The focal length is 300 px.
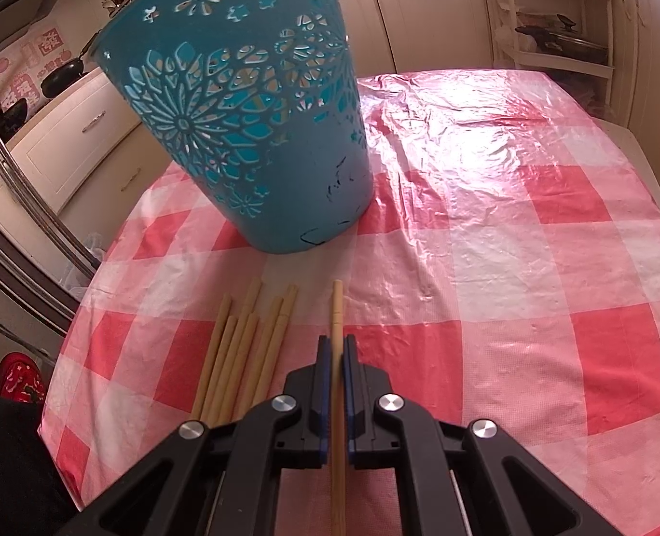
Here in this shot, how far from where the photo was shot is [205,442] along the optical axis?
63 millimetres

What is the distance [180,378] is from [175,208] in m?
0.189

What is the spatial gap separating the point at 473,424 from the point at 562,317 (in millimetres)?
78

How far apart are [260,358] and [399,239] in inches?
3.78

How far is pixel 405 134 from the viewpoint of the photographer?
0.222 m

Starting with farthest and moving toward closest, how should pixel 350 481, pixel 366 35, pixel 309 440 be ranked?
pixel 366 35 → pixel 350 481 → pixel 309 440

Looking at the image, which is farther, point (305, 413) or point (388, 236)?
point (388, 236)

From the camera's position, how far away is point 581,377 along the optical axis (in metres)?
0.083

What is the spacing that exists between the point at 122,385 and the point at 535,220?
280 millimetres

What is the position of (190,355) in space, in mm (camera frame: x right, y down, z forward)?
(-82, 51, 155)

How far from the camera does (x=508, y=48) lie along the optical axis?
56.8cm

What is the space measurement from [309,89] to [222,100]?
0.036 metres

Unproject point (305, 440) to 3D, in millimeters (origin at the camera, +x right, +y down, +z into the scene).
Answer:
(-7, 46, 69)

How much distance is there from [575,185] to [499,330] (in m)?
0.124

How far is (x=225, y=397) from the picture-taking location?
129mm

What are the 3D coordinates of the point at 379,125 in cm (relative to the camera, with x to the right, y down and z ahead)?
(4.4, -12.8, 24.2)

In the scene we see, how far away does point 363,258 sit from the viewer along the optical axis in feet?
0.524

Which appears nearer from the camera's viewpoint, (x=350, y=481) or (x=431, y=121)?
(x=350, y=481)

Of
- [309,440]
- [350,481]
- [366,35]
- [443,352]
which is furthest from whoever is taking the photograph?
[366,35]

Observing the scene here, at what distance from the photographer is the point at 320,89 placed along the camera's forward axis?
0.365 ft

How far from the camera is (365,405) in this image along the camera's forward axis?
0.081m

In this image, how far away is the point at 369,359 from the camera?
0.407 ft

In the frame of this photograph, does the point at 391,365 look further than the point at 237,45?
Yes
